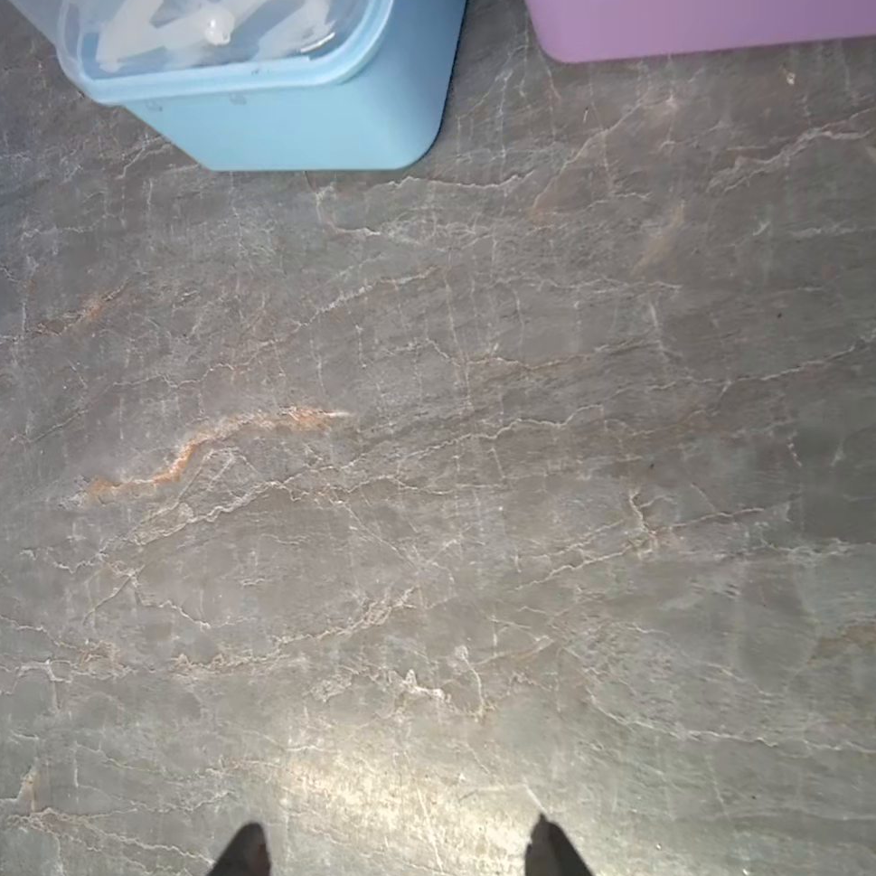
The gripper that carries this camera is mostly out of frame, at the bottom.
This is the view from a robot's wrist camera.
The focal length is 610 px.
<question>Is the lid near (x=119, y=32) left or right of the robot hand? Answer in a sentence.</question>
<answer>The side of the gripper that the lid near (x=119, y=32) is on is the left.</answer>
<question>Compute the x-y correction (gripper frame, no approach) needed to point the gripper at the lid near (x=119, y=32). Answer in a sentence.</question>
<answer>In the end effector's frame, pointing the fingers straight at the lid near (x=119, y=32) calls for a shift of 11.2 centimetres to the left and 14.3 centimetres up.</answer>
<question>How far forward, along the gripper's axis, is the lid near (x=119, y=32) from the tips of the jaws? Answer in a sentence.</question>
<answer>Along where the gripper points, the separation between its tips and the lid near (x=119, y=32) is 23.9 centimetres.</answer>
